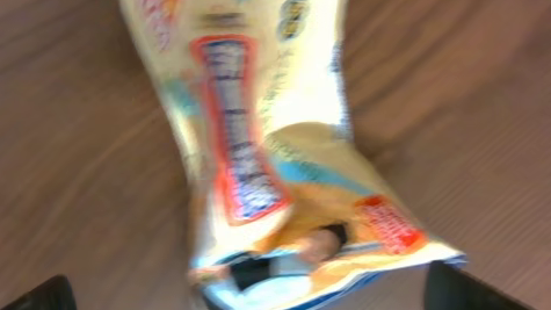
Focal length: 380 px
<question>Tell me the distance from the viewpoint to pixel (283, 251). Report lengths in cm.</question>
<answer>Somewhere near 15.7 cm.</answer>
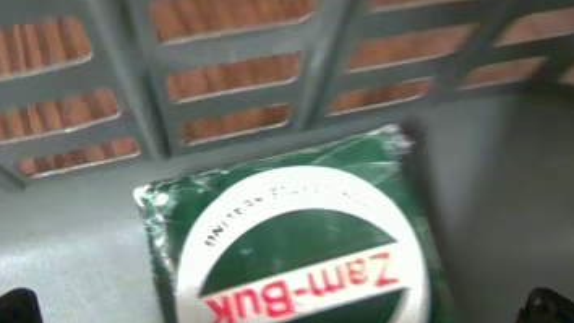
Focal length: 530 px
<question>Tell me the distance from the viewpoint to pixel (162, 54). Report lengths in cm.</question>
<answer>Somewhere near 8.9 cm.</answer>
